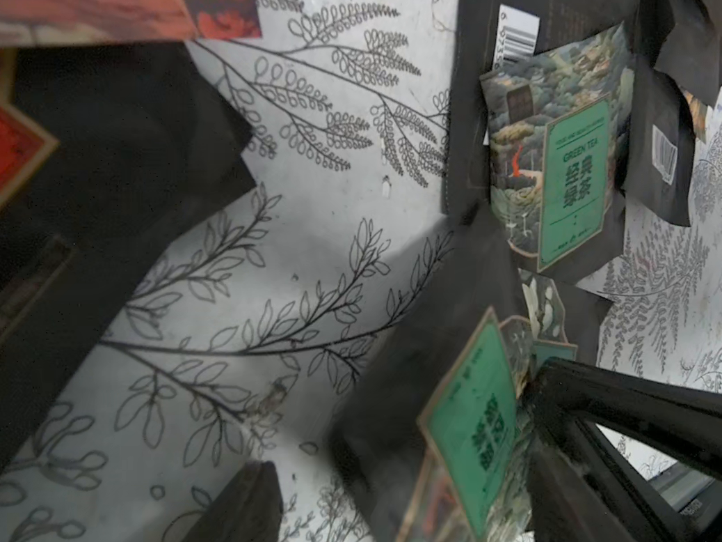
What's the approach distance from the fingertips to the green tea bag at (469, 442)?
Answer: 22 mm
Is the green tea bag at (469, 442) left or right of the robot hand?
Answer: Right
